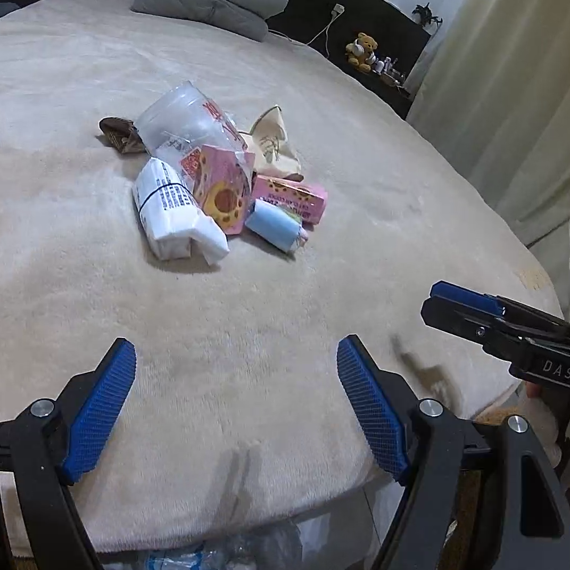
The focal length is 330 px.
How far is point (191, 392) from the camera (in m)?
0.171
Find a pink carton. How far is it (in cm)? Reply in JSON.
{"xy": [221, 192], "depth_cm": 22.2}
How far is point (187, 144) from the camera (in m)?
0.230
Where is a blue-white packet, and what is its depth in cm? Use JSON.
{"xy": [274, 224], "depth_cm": 23.8}
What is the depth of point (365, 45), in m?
1.673
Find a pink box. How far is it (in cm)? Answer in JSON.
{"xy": [290, 197], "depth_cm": 27.3}
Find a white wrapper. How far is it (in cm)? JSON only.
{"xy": [173, 213], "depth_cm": 19.4}
